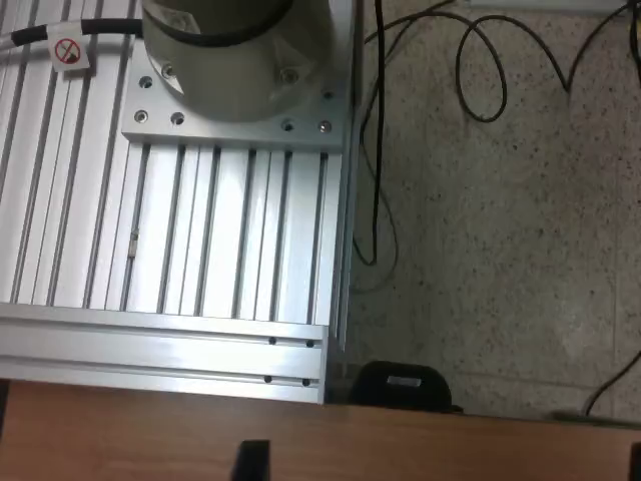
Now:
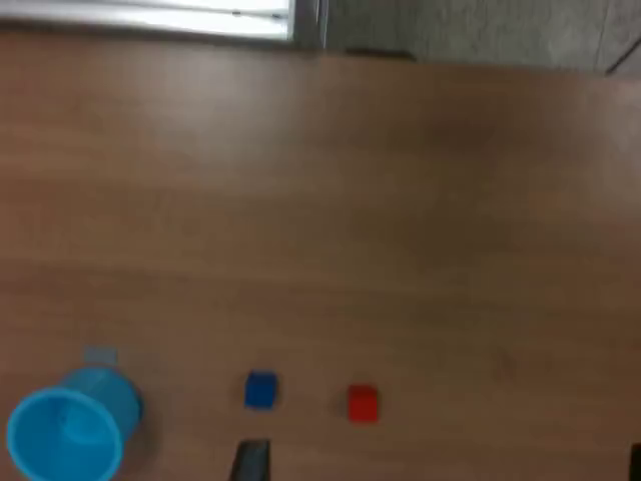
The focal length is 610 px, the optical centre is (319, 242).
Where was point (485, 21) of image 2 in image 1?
[497, 318]
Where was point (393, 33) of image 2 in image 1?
[409, 328]
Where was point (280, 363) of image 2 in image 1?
out of view
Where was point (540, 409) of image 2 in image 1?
out of view
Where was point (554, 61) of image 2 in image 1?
[571, 356]
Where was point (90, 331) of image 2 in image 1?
out of view
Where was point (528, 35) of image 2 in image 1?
[541, 331]
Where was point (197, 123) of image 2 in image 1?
[219, 478]
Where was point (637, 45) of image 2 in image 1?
out of view
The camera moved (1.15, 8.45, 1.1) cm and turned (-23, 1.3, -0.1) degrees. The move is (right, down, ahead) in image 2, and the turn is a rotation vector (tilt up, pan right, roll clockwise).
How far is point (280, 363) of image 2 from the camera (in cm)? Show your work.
Same point in image 1: out of view, so can't triangulate
Estimated depth ≈ 57.6 cm
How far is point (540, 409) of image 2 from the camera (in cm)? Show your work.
Same point in image 1: out of view, so can't triangulate
Estimated depth ≈ 57.7 cm
